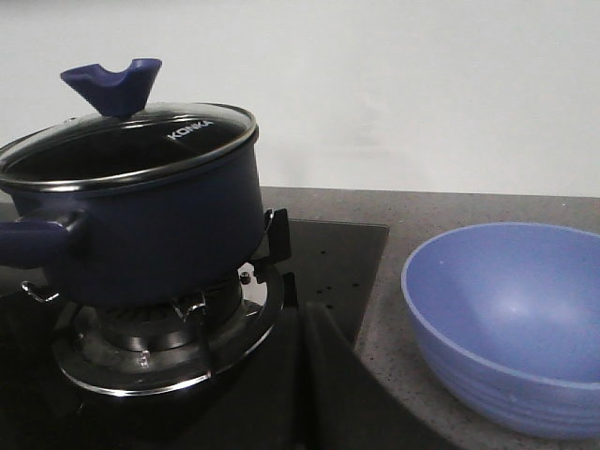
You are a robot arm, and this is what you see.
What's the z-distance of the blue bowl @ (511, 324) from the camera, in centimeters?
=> That's 32.2 centimeters.
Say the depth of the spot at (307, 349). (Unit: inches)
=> Looks like 3.6 inches.
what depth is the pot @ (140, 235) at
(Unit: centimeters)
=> It's 25.8 centimeters away.
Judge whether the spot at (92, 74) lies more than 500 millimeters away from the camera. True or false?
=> false
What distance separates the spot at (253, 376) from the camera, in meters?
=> Somewhere near 0.081 meters.
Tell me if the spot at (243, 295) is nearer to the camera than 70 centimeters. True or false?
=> true
